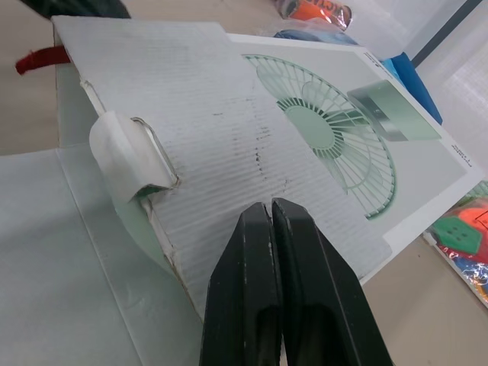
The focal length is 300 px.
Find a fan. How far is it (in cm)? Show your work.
Pixel: (336, 130)
Opposite edges: (278, 58), (392, 199)
Apparent size = √((392 − 278)² + (199 − 58)²) = 181 px
True size ≈ 10.6 cm
Depth = focal length × true size ÷ apparent size = 300 × 10.6 ÷ 181 = 17.6 cm
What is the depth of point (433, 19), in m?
0.521
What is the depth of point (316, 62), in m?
0.203
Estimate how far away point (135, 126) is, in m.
0.101
